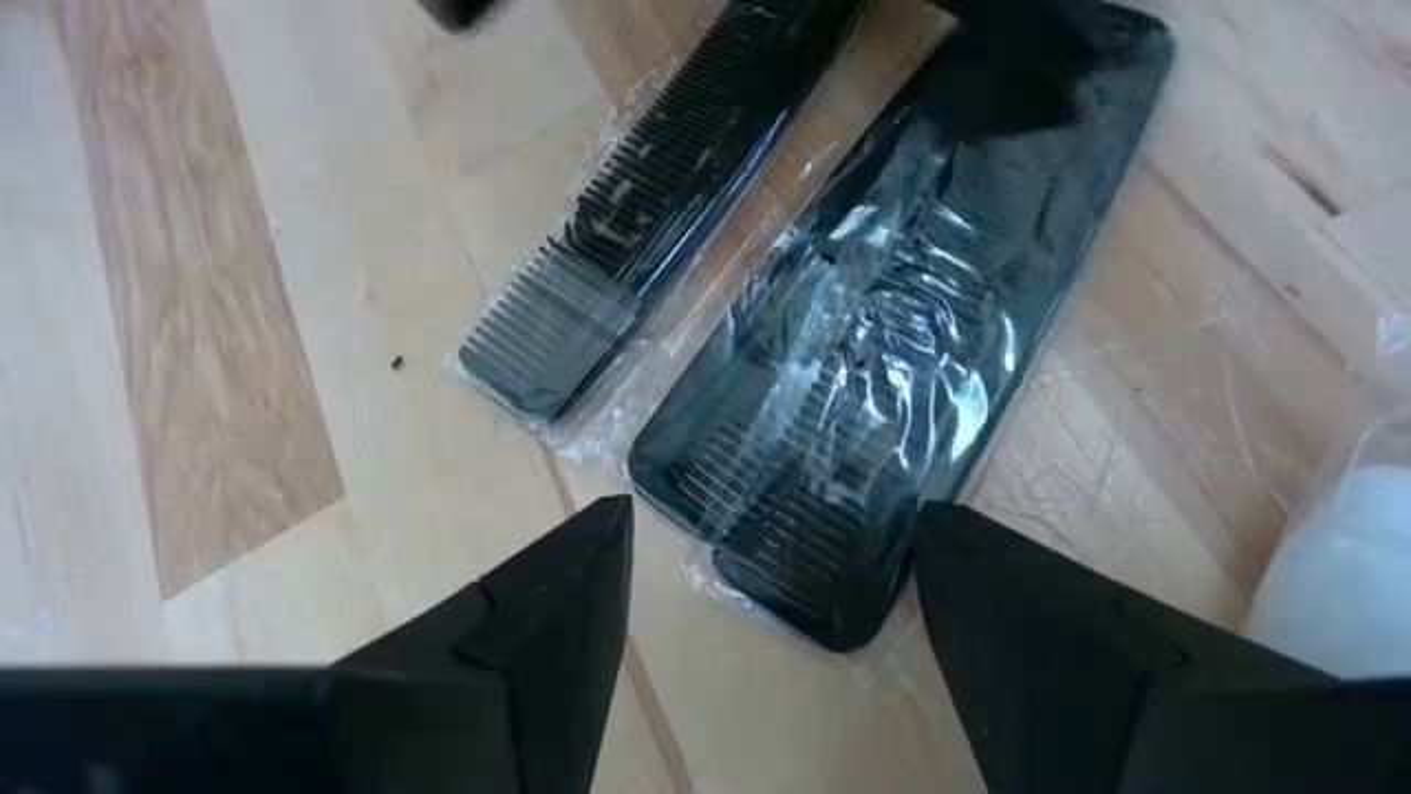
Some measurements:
the comb at (825,417) aperture needed:
0.048 m.
longest extent of the comb at (825,417):
0.103 m.
sensor-to-comb at (825,417) distance:
0.122 m.
